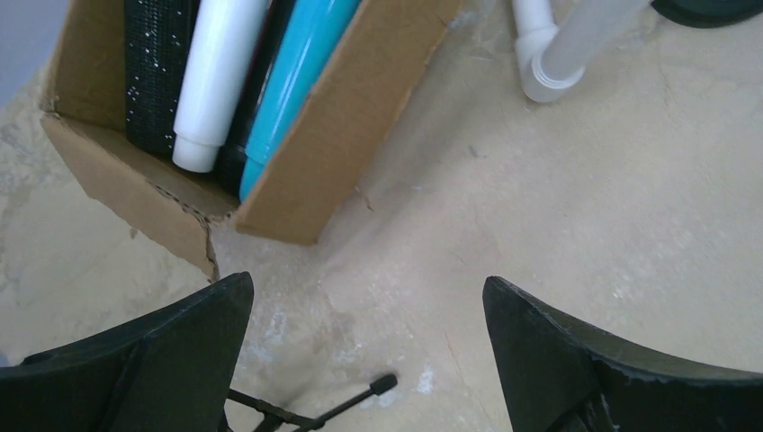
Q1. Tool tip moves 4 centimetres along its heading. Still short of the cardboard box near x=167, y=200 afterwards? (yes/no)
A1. Yes.

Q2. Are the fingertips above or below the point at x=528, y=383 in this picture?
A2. Above.

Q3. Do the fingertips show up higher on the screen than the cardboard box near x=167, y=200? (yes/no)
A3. No.

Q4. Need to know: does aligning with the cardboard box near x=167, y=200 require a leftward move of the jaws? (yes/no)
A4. Yes.

